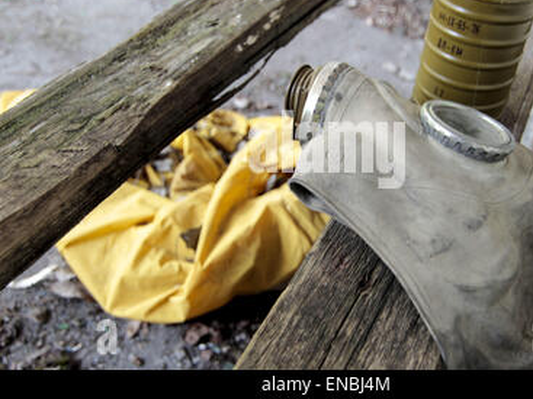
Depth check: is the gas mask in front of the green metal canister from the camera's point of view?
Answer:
yep
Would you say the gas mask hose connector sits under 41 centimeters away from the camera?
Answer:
nope
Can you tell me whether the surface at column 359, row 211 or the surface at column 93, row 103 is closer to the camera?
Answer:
surface at column 359, row 211
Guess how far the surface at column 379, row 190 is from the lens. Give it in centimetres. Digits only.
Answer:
53.1
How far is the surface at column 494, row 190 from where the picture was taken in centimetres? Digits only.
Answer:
54.4
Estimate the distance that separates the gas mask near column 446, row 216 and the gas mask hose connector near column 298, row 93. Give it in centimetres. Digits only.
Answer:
14.6
